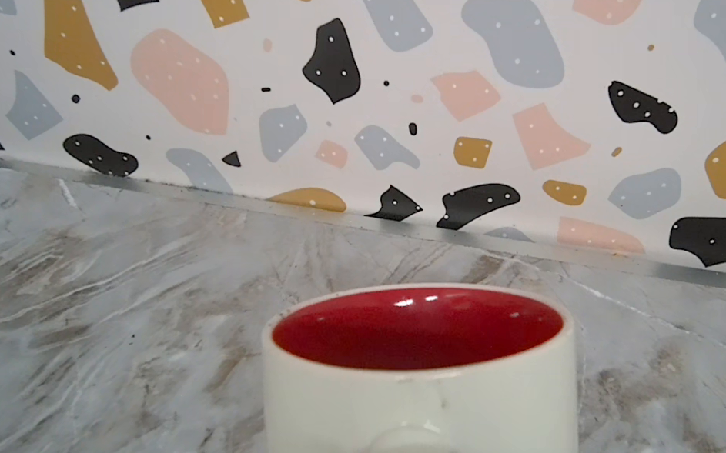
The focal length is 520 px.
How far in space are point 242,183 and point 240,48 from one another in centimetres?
8.7

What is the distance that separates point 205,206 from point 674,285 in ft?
0.90

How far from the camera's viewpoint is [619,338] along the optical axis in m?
0.25

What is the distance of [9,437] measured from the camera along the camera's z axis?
21.4 centimetres

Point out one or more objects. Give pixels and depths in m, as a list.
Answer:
- white mug (419, 398): 0.093 m

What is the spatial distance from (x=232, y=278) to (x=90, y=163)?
6.25 inches

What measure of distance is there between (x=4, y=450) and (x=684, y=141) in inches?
13.42

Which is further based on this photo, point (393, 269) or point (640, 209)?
point (640, 209)

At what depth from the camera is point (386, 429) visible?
9.2 cm

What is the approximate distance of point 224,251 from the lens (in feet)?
0.95

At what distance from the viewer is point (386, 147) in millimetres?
313

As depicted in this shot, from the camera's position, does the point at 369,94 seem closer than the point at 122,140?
Yes

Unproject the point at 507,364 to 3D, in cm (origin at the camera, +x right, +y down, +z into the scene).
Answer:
(2.8, 2.5, 9.9)

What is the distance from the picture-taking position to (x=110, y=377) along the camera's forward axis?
0.764ft

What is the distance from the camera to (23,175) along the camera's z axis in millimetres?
337

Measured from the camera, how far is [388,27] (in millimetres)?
271

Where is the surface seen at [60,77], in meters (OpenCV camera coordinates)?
(-0.178, -0.084, 0.329)

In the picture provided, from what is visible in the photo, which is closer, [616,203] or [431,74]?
[431,74]
